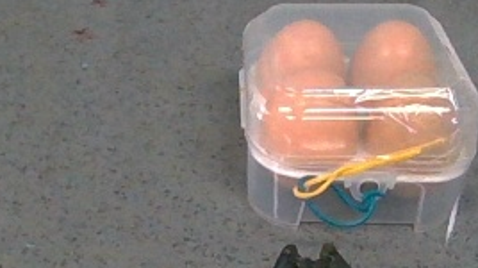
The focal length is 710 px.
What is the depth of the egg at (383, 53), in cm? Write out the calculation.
True size: about 3.9 cm
Endpoints: (351, 60), (430, 45)
Apparent size = sqrt((430 - 351)^2 + (60 - 45)^2) = 80 px
Depth = focal length * true size / apparent size = 710 * 3.9 / 80 = 34.6 cm
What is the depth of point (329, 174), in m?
0.29
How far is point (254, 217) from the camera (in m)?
0.32
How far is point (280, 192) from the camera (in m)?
0.31
